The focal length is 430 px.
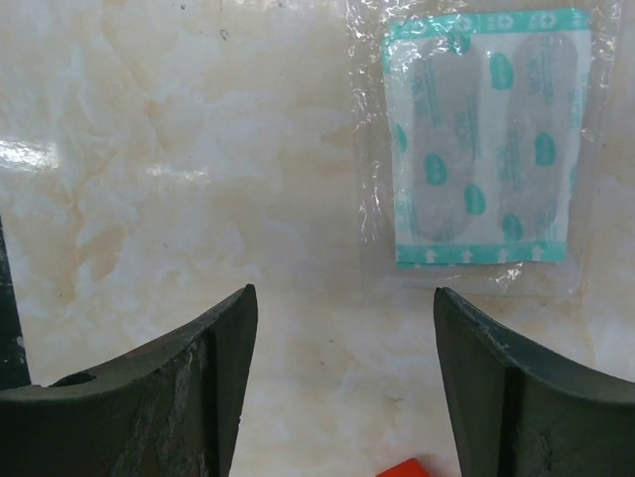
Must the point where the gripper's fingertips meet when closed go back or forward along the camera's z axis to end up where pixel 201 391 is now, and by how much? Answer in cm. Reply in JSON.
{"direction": "back", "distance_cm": 5.1}

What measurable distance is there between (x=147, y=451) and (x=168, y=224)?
121 mm

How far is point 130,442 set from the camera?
0.220 ft

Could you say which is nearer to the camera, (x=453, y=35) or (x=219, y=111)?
(x=453, y=35)

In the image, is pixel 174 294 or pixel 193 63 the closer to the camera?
pixel 193 63

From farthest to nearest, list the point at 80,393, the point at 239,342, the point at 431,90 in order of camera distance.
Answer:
the point at 431,90
the point at 239,342
the point at 80,393

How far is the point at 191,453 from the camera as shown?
92mm

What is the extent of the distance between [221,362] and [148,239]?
0.305ft

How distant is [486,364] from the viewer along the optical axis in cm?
9.0

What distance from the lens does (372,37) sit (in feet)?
0.479

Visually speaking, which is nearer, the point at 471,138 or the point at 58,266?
the point at 471,138

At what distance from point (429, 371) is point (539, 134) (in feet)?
0.364

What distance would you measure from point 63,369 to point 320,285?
135 mm

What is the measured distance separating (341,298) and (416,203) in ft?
0.170

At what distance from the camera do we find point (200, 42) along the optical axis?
0.507 ft

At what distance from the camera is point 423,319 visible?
18.2 cm

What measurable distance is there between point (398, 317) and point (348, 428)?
68 millimetres

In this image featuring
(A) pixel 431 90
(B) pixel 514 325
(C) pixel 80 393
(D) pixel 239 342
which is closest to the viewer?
(C) pixel 80 393

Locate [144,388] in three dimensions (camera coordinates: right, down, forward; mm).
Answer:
(-28, 25, 73)

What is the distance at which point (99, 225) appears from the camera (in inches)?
7.32

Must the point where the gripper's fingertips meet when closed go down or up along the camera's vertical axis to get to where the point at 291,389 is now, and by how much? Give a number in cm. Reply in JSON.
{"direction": "down", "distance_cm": 5.0}

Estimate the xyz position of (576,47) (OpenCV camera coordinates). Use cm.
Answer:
(8.8, -6.5, 13.8)

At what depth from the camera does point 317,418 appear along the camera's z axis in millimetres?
209

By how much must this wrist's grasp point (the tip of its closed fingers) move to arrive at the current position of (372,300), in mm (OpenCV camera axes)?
(14, 5, 33)

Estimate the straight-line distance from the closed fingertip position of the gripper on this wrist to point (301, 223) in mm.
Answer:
40

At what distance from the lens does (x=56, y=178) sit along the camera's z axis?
18.1 centimetres

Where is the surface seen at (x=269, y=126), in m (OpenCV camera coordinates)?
(-0.017, -0.041, 0.162)
